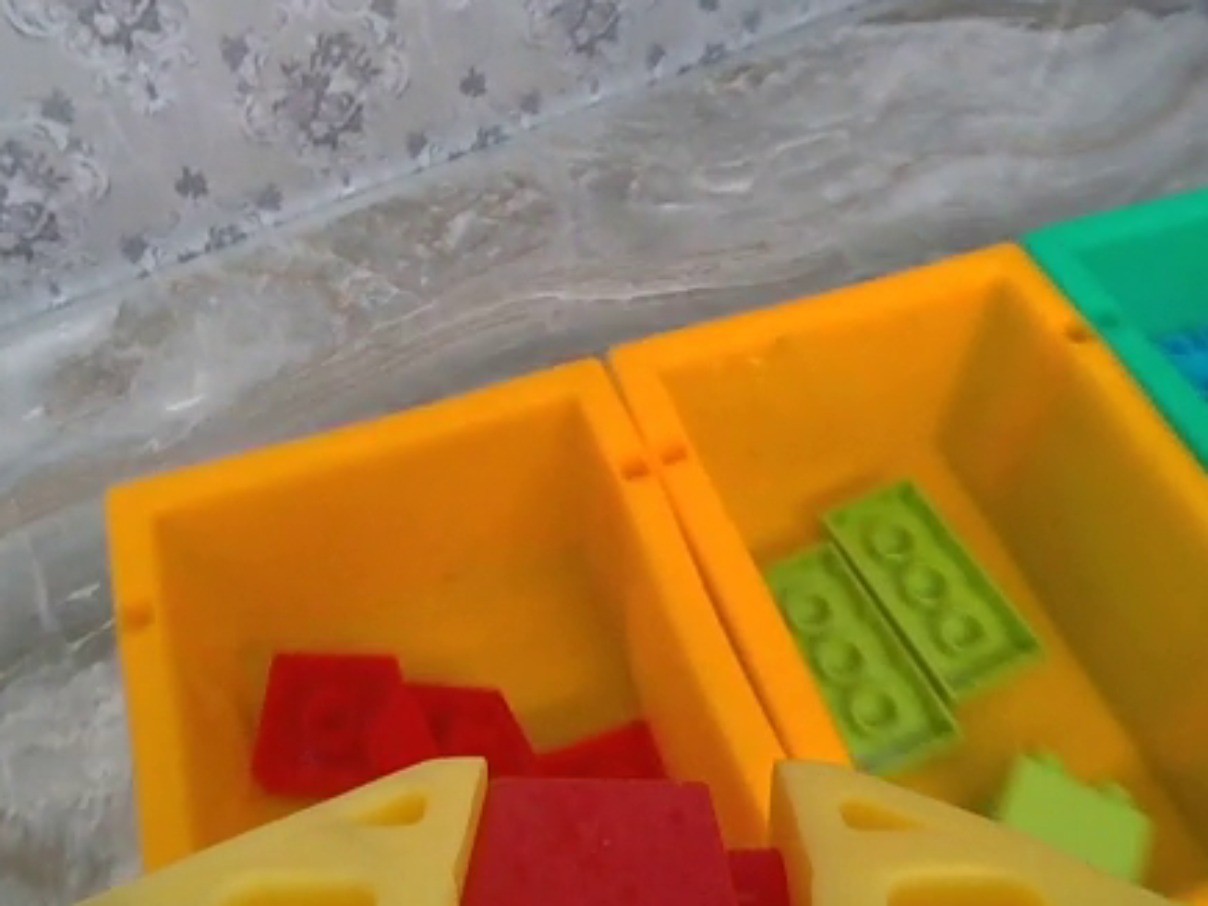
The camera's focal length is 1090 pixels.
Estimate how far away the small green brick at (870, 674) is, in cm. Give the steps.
Real size ~ 6.3 cm
Edge pixels: (809, 550), (914, 761)
Size in pixels = sqrt((914 - 809)**2 + (761 - 550)**2) = 236 px
Depth = focal length * real size / size in pixels = 1090 * 6.3 / 236 = 29.1 cm
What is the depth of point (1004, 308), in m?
0.290
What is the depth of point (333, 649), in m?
0.300
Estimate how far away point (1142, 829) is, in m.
0.244
